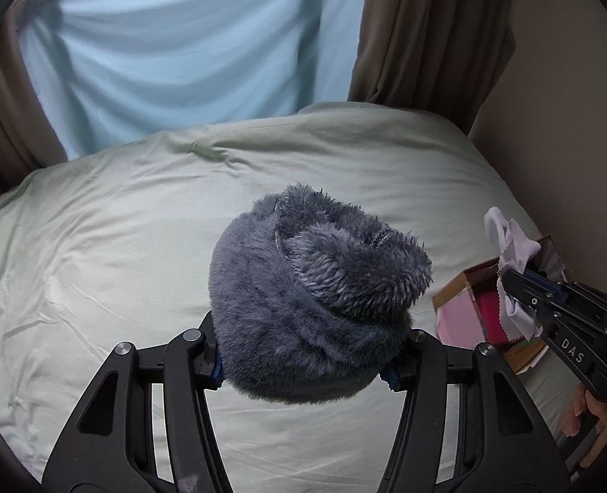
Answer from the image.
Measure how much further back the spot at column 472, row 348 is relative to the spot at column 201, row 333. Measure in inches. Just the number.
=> 7.0
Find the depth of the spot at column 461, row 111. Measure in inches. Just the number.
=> 28.3
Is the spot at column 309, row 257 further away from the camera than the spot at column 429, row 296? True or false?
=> False
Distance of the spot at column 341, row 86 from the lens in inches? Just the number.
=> 31.5
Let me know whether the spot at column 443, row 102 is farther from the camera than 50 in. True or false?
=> False
